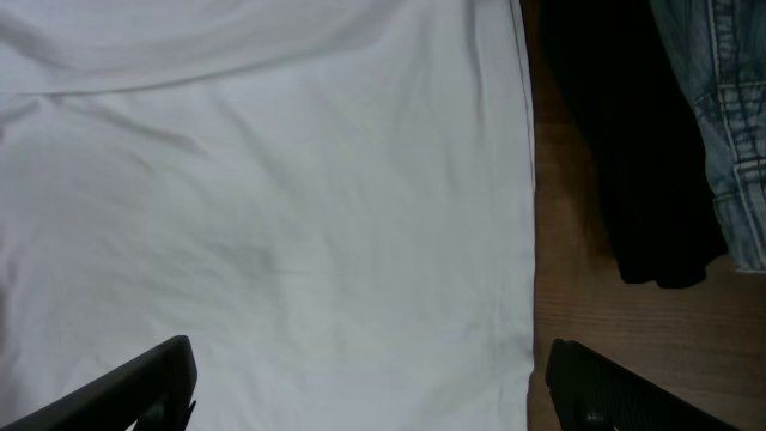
Is the dark cloth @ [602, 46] less than 0.1 metres from the gripper's fingertips? Write 1 for yes and 0 for no.
Answer: 0
